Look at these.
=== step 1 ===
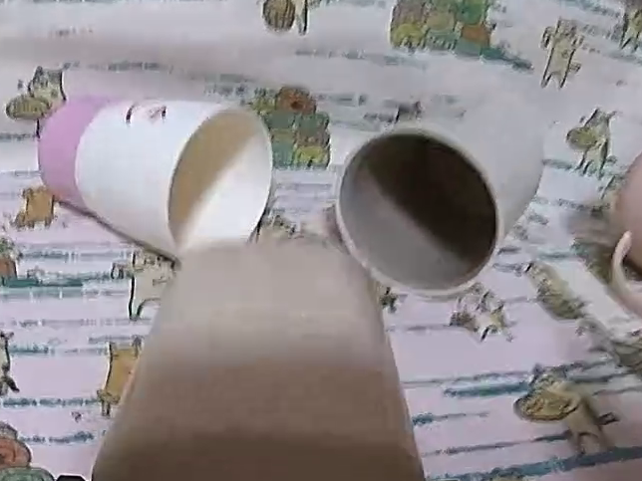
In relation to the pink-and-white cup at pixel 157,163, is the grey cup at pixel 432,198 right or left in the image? right
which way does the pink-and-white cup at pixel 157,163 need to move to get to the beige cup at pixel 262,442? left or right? right
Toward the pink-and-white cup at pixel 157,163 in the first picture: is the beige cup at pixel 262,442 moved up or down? up
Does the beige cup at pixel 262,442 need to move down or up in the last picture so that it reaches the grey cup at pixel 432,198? up
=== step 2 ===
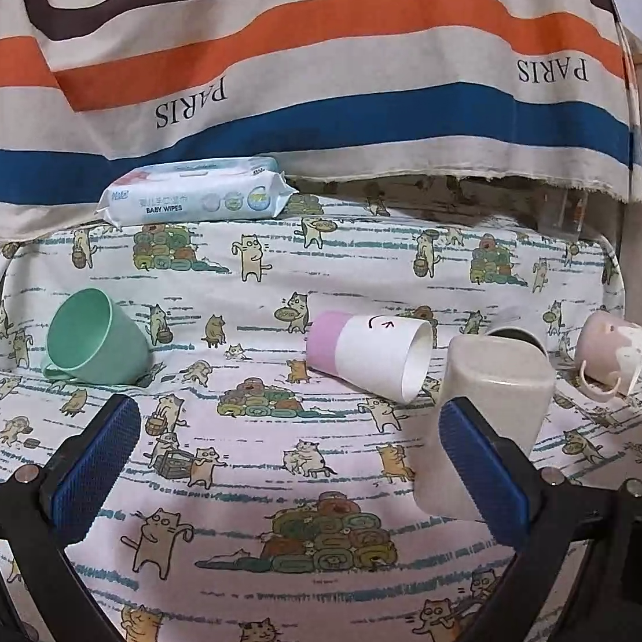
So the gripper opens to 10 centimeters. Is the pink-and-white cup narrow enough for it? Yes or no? yes
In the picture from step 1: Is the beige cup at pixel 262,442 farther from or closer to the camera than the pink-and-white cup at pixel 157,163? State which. closer
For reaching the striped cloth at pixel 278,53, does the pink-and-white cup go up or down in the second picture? up
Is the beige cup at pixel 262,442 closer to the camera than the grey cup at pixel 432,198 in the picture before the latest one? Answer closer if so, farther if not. closer
